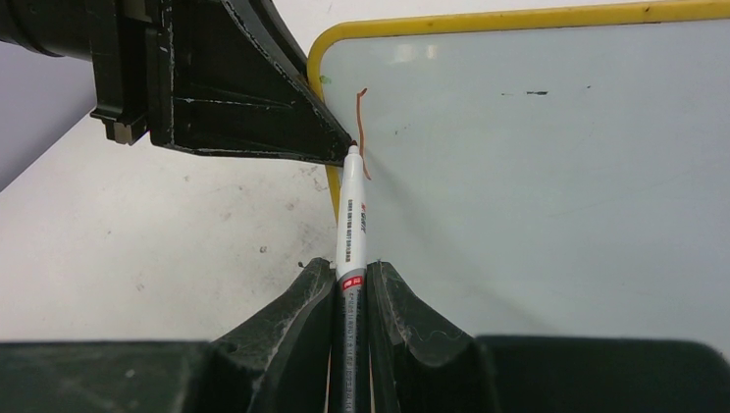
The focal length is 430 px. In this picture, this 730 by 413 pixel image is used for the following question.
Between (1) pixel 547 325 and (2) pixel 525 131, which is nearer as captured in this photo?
(2) pixel 525 131

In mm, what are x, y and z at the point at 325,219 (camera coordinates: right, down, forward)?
(-35, 11, 376)

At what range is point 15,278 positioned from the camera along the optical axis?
0.441m

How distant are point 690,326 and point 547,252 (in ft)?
0.249

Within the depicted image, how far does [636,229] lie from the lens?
0.182m

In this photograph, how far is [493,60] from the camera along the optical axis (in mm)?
160

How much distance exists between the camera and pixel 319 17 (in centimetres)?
52.0

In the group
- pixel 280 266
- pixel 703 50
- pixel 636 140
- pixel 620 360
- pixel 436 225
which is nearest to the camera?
pixel 620 360

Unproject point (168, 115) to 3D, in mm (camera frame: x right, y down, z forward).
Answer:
(-78, -36, 168)

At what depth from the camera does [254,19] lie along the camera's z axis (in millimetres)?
162

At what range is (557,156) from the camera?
175mm

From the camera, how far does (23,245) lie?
46.1cm

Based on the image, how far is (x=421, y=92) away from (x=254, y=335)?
127 millimetres

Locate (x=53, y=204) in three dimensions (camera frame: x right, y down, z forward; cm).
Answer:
(-35.9, -0.2, 48.1)

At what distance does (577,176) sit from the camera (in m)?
0.177

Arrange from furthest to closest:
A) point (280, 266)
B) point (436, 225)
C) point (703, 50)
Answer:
point (280, 266), point (436, 225), point (703, 50)

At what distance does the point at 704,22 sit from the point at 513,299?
0.142 metres

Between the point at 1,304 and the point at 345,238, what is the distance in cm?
47.8

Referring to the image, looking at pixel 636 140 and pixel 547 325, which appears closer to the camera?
pixel 636 140

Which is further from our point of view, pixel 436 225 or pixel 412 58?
pixel 436 225

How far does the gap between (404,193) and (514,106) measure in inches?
2.46

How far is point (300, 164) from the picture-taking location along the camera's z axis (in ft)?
1.359

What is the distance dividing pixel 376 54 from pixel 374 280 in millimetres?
97
